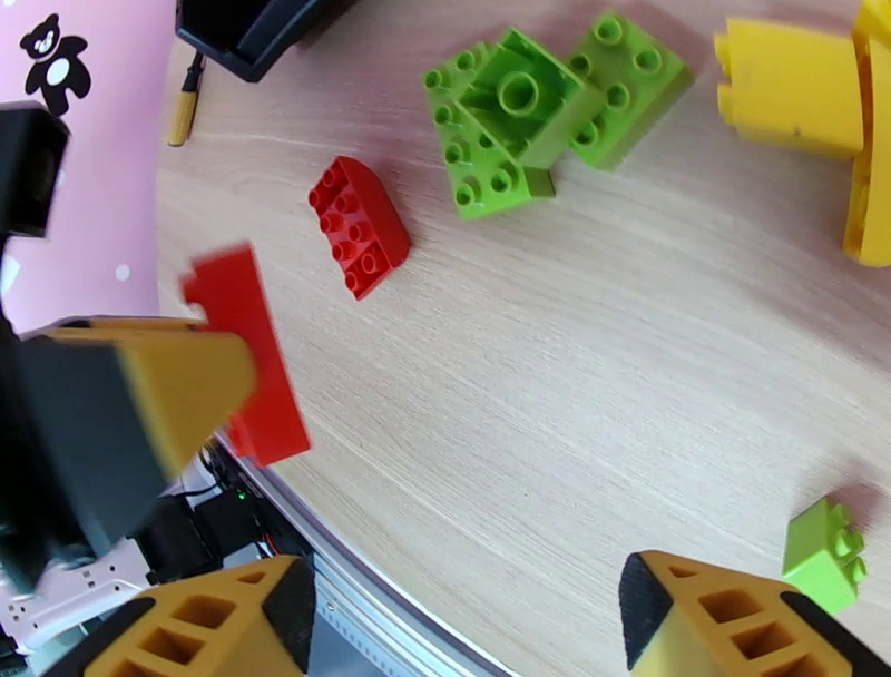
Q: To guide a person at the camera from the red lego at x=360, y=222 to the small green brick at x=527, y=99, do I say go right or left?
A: right
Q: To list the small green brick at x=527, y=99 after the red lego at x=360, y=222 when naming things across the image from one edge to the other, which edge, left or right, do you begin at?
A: left
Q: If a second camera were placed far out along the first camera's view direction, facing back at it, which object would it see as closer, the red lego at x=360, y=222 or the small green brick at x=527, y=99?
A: the red lego
